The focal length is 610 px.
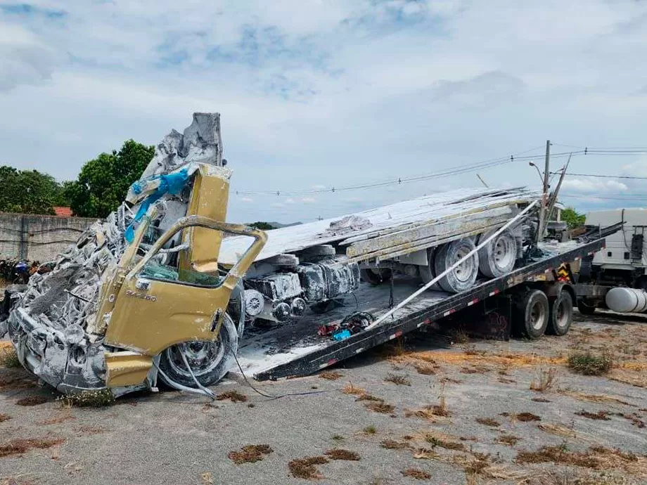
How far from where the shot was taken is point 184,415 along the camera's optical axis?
586cm

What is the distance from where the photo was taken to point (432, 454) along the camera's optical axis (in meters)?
5.05

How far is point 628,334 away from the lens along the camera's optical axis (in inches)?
525

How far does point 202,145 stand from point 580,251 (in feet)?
27.6

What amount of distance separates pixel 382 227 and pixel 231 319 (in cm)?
323

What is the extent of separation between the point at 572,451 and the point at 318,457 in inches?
88.1

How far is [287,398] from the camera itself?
6629 millimetres

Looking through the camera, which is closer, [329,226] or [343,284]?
[343,284]

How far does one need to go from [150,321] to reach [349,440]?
2.25 m

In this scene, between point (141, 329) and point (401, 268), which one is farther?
point (401, 268)

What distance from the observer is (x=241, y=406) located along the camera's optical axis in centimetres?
624

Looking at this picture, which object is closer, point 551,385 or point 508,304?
point 551,385

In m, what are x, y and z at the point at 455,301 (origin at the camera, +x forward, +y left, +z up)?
(9.67, -2.08, -0.94)

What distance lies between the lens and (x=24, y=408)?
5.99 meters

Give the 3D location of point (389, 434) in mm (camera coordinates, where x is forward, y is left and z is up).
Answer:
(5604, -602, -1761)

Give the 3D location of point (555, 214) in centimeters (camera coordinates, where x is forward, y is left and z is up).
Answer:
(1310, -497, 60)

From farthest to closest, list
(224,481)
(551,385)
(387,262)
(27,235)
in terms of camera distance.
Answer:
(27,235) > (387,262) > (551,385) > (224,481)

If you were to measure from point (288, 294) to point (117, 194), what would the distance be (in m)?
26.4

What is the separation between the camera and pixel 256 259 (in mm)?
7566

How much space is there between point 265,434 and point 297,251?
10.9 ft

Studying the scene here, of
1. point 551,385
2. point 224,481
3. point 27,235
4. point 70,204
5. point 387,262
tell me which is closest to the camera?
point 224,481

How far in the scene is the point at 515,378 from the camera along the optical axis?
8.34 m

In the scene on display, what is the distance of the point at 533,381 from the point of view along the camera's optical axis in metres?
7.81
